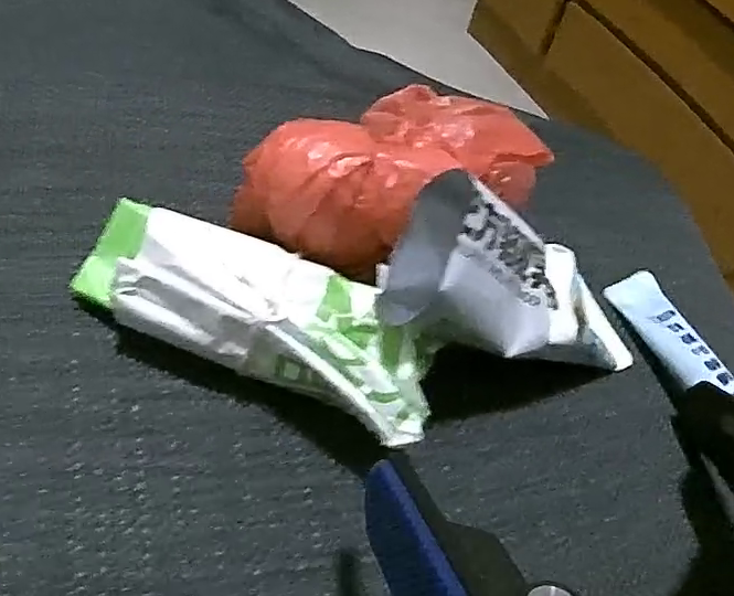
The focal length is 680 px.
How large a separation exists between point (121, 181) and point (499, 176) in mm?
112

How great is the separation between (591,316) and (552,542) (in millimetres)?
72

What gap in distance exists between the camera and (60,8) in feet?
0.96

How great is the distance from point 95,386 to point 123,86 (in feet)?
0.42

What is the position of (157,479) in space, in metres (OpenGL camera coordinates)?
(-0.044, -0.040, -0.139)

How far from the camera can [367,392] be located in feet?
0.48

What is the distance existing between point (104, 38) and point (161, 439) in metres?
0.22

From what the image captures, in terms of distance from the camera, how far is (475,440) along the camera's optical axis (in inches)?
6.78

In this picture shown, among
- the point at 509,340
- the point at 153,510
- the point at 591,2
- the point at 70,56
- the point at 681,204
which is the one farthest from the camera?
the point at 591,2

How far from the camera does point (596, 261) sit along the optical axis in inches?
9.35

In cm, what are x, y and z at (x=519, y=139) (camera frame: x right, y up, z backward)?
(4.7, 4.6, -19.8)

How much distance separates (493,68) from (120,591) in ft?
5.63

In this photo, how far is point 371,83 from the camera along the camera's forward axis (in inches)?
12.95

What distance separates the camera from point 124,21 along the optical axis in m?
0.30

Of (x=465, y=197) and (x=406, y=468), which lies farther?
(x=465, y=197)

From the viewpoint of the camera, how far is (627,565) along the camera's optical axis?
16.1cm

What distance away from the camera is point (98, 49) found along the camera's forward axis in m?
0.27

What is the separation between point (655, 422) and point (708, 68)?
1183 millimetres

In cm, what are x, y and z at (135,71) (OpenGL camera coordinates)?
(-9.5, 9.8, -26.8)

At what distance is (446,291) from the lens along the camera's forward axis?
142 mm

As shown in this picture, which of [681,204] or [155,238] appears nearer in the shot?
[155,238]

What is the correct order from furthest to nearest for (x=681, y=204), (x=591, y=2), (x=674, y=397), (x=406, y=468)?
(x=591, y=2), (x=681, y=204), (x=674, y=397), (x=406, y=468)
